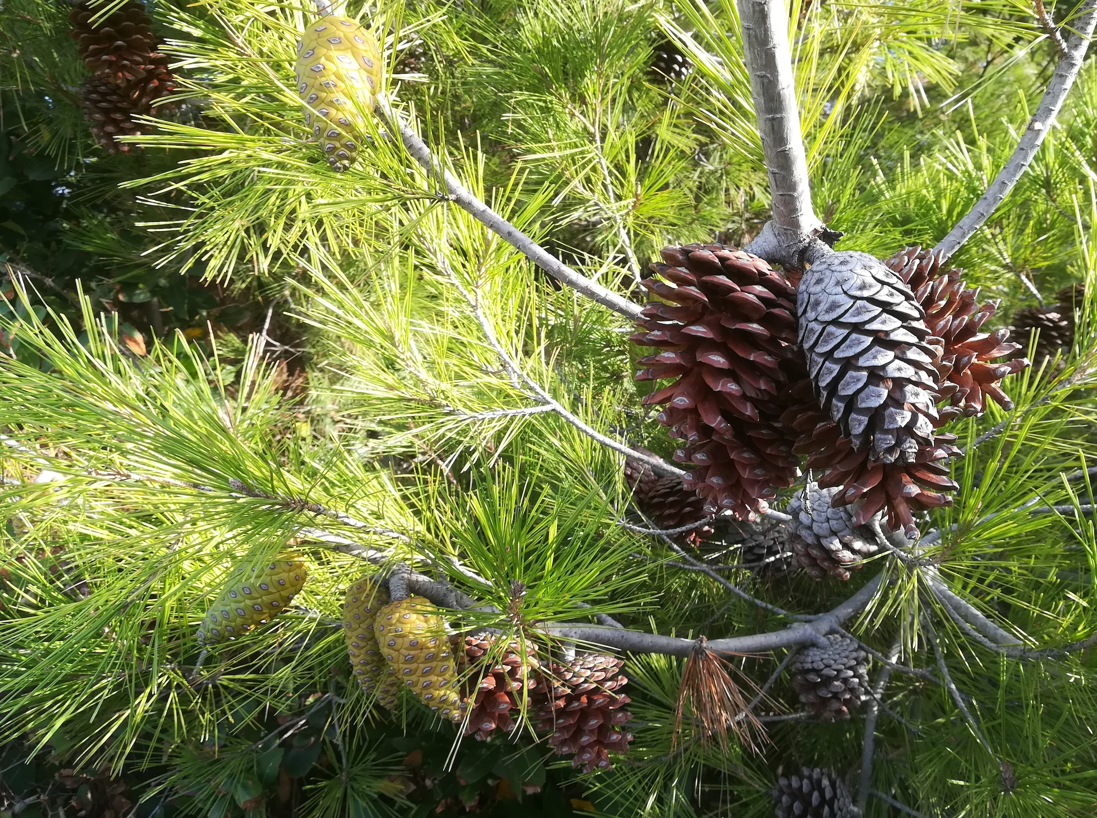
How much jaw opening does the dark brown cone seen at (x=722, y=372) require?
6.6 centimetres
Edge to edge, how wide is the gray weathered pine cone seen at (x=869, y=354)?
4.6 centimetres
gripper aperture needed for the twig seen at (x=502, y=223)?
0.8 centimetres
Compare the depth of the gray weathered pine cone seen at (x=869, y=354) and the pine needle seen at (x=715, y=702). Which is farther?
the pine needle
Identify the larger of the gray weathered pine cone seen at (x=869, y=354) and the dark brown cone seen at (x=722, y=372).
the dark brown cone
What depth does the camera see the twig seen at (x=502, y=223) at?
37.0 centimetres
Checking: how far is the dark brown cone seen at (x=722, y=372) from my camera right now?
32.7 centimetres
